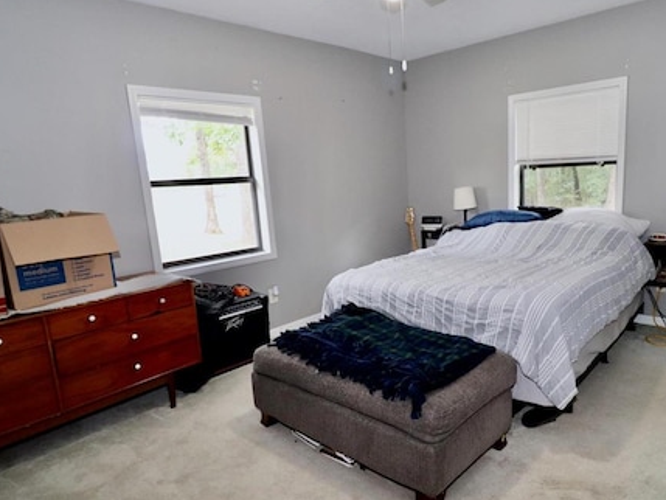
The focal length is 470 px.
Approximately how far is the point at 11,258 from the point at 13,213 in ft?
1.98

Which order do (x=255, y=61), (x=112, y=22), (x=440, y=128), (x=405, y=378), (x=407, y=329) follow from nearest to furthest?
(x=405, y=378) < (x=407, y=329) < (x=112, y=22) < (x=255, y=61) < (x=440, y=128)

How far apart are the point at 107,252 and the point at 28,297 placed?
42cm

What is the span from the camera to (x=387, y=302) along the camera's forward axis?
2.91m

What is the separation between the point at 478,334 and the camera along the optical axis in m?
2.49

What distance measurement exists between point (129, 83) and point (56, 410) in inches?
84.0

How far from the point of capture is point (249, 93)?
4.04 meters

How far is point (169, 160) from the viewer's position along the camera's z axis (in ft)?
12.4

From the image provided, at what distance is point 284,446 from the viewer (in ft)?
8.29

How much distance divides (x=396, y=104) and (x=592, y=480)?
4.23 metres

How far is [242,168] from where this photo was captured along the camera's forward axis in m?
4.20

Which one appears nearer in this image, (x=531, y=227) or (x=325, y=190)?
(x=531, y=227)

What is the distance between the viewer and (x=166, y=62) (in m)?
3.59

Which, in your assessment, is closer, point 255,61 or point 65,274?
point 65,274

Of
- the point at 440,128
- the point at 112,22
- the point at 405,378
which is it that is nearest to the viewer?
the point at 405,378

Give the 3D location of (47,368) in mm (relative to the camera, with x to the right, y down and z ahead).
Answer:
(-1415, 601, 2525)

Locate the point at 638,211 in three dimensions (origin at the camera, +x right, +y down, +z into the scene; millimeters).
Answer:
(2566, -318, 3737)

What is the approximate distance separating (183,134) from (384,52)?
89.4 inches

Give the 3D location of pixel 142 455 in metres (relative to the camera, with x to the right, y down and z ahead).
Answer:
(-0.99, 1.08, 2.57)

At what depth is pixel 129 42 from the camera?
11.2 feet

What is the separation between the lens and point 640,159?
3681 mm

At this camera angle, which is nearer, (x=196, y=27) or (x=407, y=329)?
(x=407, y=329)

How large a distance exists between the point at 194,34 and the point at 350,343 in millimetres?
2684
